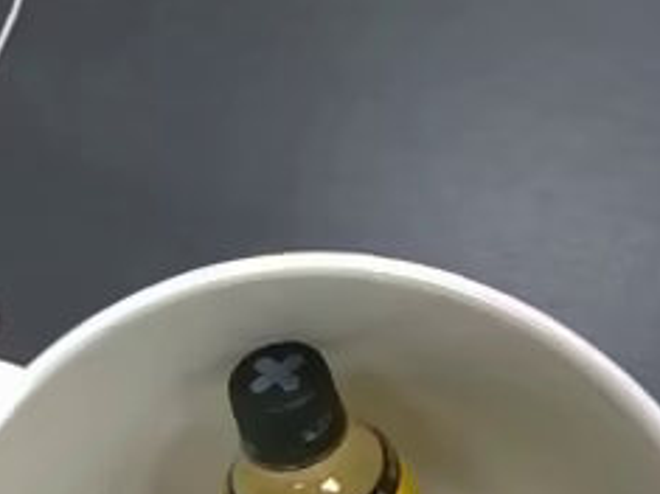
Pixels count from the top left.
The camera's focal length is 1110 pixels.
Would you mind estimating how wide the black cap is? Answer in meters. 0.029
